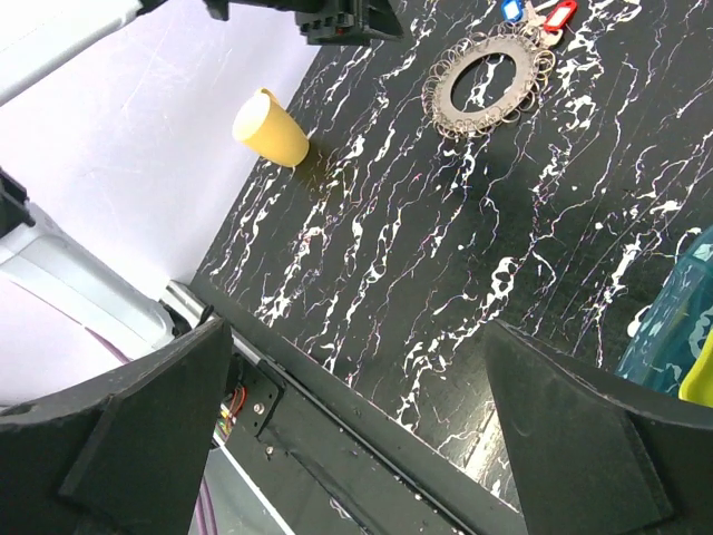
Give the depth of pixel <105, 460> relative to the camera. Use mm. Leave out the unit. 76
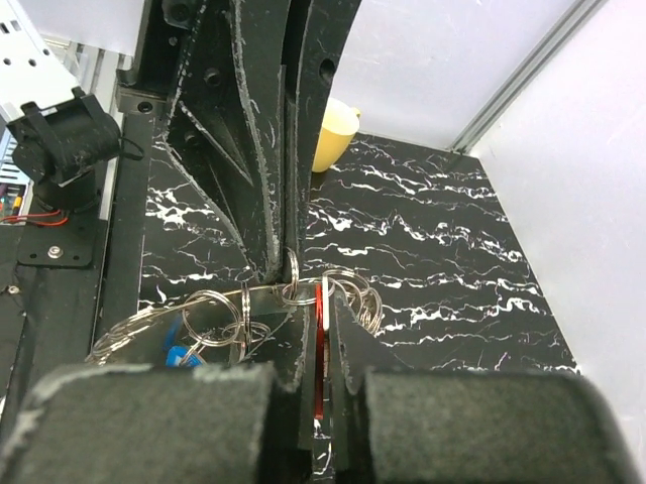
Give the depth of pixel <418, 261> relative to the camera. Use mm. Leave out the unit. 665
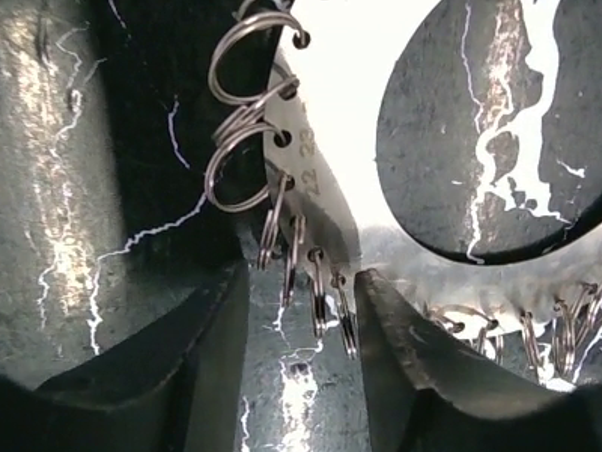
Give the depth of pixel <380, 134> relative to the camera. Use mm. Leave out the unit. 143
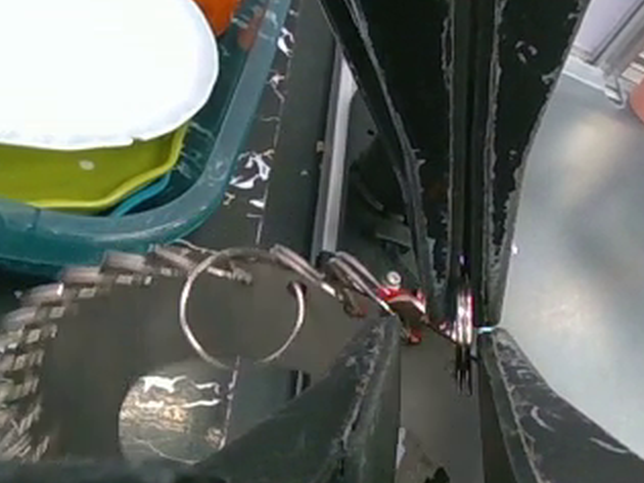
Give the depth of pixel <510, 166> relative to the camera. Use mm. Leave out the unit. 125
